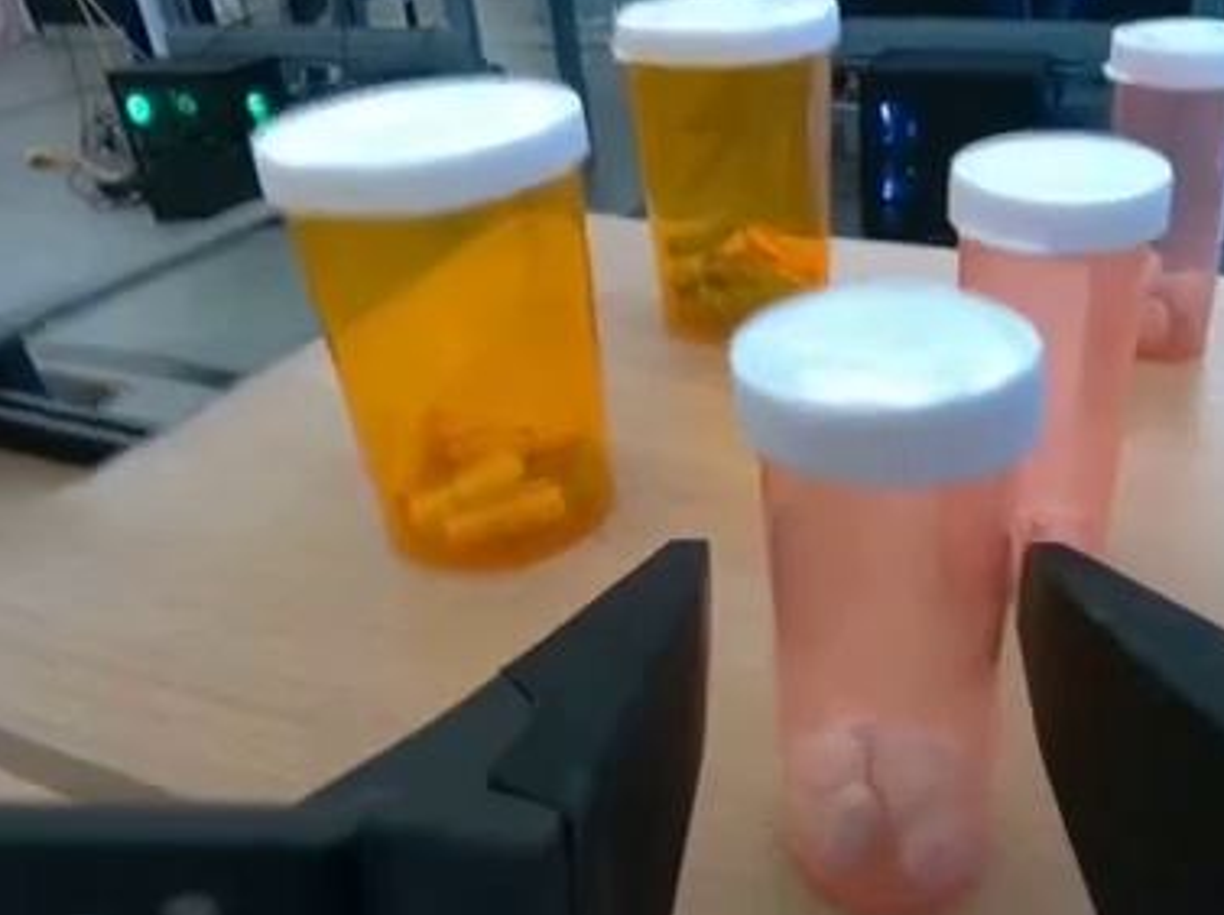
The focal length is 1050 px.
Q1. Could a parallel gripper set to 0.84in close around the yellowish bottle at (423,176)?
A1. no

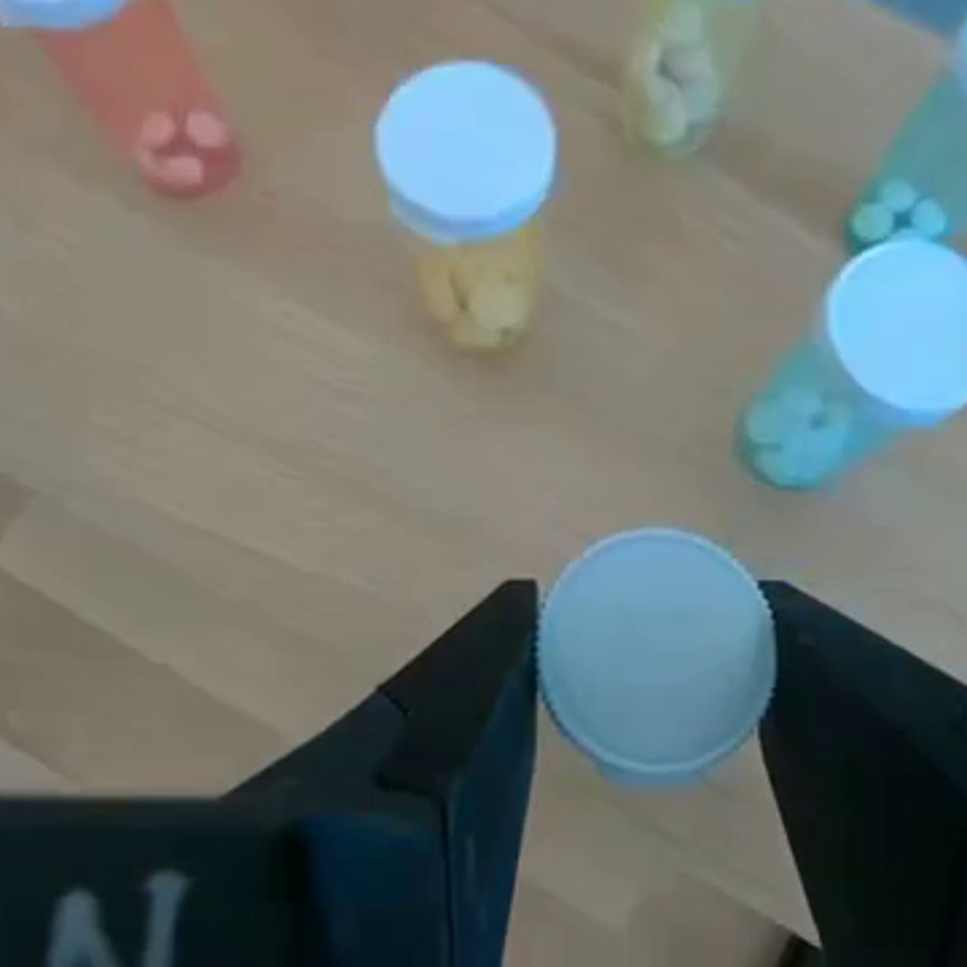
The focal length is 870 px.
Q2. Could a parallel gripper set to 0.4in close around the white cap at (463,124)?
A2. no

